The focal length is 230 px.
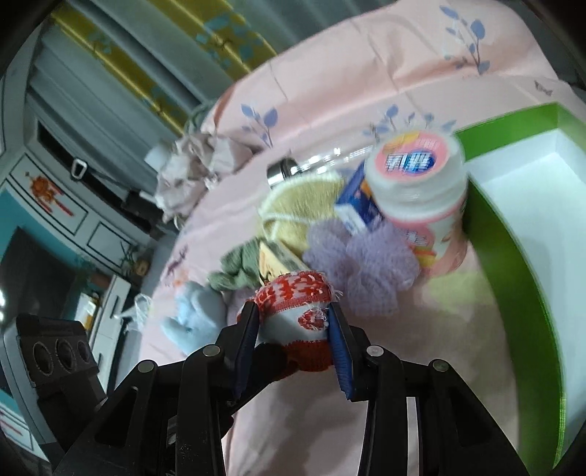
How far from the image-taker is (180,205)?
0.594 meters

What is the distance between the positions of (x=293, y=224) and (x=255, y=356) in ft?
0.507

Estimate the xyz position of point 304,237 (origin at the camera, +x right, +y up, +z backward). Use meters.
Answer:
(0.013, 0.014, -0.231)

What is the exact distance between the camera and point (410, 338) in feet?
0.485

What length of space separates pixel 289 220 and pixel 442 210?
15.7cm

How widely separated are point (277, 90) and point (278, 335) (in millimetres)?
562

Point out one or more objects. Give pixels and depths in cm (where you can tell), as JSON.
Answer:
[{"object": "lilac mesh puff", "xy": [363, 267]}, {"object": "blue carton", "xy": [359, 205], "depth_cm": 18.8}, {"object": "blue plush elephant", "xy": [194, 315], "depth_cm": 24.1}, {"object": "yellow slipper", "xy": [297, 198], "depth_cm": 22.6}, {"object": "pink-lidded jar", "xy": [421, 176], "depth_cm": 9.5}]

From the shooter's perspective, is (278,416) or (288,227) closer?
(278,416)

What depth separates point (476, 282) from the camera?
0.133m

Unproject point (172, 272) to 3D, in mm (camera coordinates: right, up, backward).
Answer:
(-277, -52, -474)

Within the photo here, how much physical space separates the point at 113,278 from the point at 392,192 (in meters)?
2.301

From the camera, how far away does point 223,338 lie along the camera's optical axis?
8.7 cm

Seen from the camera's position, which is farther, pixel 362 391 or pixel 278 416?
pixel 278 416

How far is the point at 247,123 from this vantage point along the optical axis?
539mm

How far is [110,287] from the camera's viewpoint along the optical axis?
5.170ft

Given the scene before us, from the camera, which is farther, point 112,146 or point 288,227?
point 112,146

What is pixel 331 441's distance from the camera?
13.0 cm

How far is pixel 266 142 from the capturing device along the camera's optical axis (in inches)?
23.13
